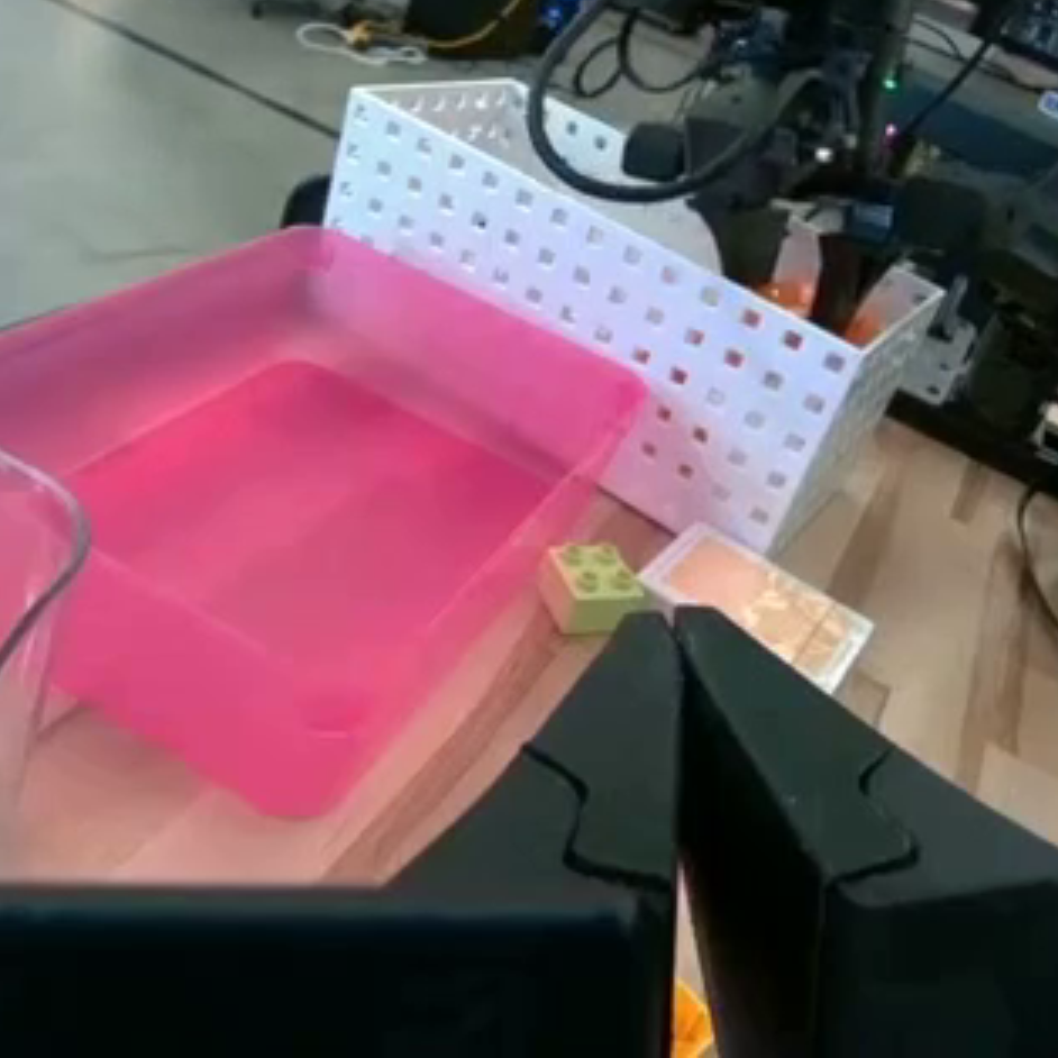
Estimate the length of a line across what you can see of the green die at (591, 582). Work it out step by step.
Real size: about 3.4 cm
Edges: (551, 608), (622, 563)
Size in pixels = sqrt((622 - 551)^2 + (608 - 563)^2) = 84 px
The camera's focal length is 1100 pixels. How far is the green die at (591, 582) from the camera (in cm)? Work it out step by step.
Distance = focal length * real size / size in pixels = 1100 * 3.4 / 84 = 44.5 cm
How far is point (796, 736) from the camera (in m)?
0.077
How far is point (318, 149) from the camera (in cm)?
342.7
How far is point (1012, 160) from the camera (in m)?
1.043
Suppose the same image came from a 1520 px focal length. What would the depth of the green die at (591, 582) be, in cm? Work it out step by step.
Distance = focal length * real size / size in pixels = 1520 * 3.4 / 84 = 61.5 cm
